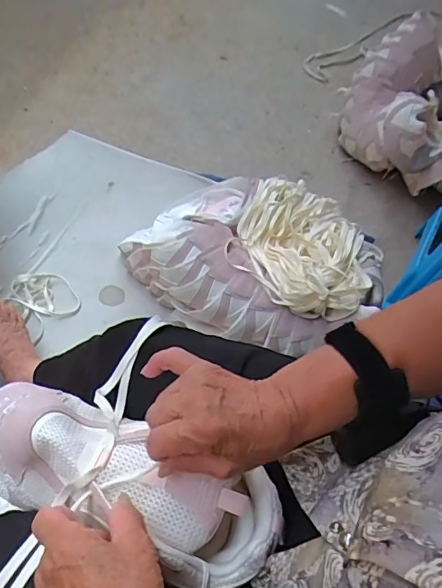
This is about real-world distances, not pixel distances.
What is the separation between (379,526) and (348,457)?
127 millimetres

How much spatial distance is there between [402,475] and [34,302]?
782 mm

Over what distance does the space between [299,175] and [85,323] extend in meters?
0.654

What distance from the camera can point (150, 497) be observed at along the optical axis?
0.361 metres

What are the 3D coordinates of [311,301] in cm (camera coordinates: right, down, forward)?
(13.6, 1.3, 72.8)

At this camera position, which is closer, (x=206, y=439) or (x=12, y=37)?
(x=206, y=439)

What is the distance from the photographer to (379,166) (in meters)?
1.161

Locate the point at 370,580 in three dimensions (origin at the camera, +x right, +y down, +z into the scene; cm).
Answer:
(7.1, 13.6, 22.2)

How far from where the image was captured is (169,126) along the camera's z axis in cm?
126.8

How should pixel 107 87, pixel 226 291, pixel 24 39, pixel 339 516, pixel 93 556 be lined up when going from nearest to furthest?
1. pixel 93 556
2. pixel 339 516
3. pixel 226 291
4. pixel 107 87
5. pixel 24 39

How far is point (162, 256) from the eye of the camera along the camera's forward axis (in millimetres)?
826

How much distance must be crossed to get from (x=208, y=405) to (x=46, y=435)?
0.145 metres

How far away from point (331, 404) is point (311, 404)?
1.4 centimetres

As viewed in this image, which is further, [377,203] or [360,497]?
[377,203]

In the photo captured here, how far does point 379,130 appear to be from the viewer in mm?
1092

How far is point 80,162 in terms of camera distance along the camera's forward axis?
1133mm

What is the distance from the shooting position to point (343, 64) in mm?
1497

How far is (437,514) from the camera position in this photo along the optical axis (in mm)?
229

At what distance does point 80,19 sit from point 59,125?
476 mm

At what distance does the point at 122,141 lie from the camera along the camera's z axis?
118.7 centimetres

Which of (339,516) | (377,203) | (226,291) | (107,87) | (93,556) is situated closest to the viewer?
(93,556)

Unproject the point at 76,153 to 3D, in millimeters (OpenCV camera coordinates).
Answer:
(-340, -329, 1145)

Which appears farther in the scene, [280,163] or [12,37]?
[12,37]
